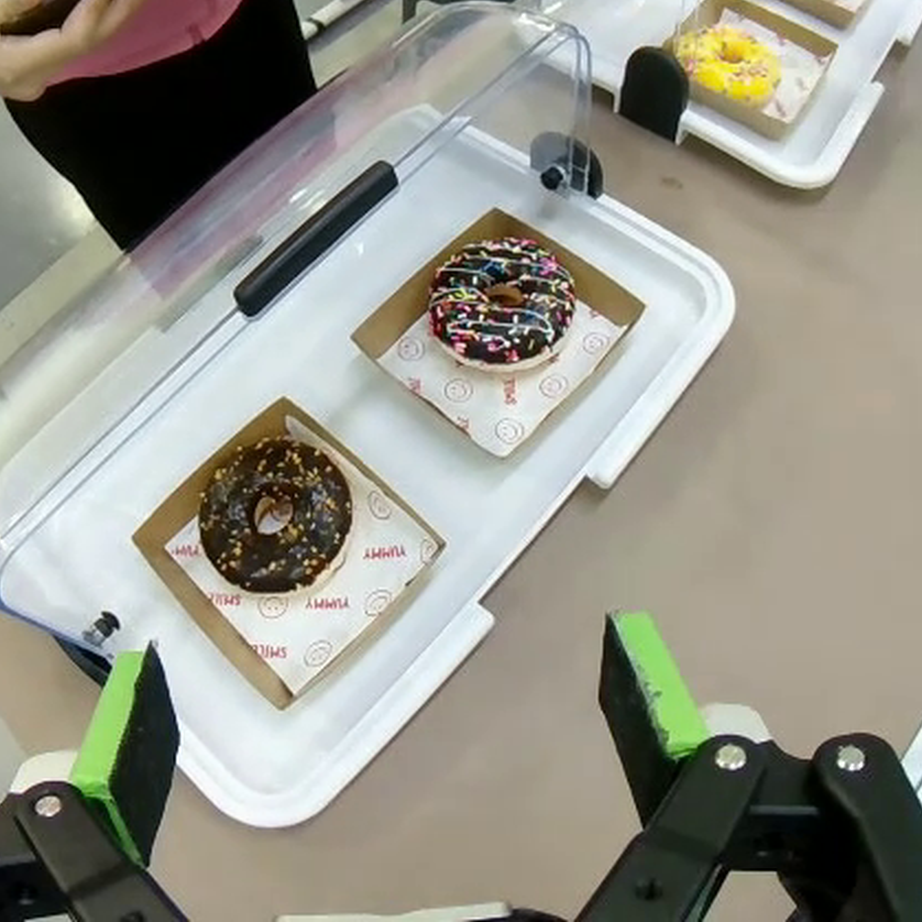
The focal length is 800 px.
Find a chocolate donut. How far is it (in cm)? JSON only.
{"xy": [282, 472], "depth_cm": 46.6}
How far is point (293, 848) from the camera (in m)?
0.399
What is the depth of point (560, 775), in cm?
39.8
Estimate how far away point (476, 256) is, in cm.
50.5
